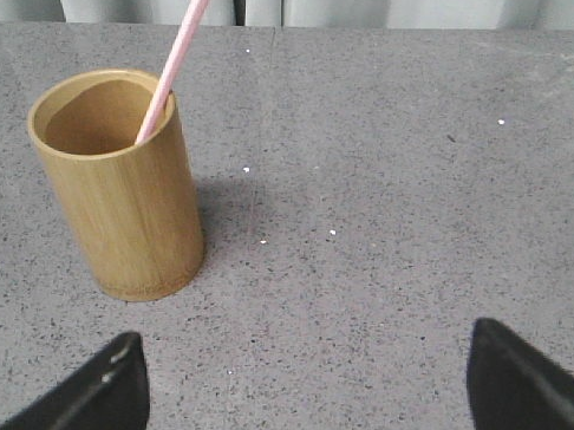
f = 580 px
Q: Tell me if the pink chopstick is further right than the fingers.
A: No.
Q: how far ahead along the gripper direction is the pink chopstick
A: About 0.223 meters.
